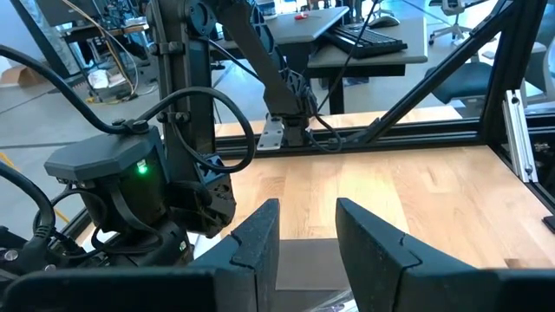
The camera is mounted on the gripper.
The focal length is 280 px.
In three-dimensional space, how far apart are the spot at (305, 163) and the spot at (33, 135)?
Answer:
394.4 centimeters
In three-dimensional space, how far apart are the spot at (283, 289) and the spot at (521, 30)?
Answer:
48.6 centimeters
In three-dimensional space, how far apart are the spot at (506, 157) and the spot at (260, 109)?
Answer:
246.9 centimeters
How much extra depth does the spot at (260, 109) have over the spot at (506, 157)?
Answer:
235.2 centimeters
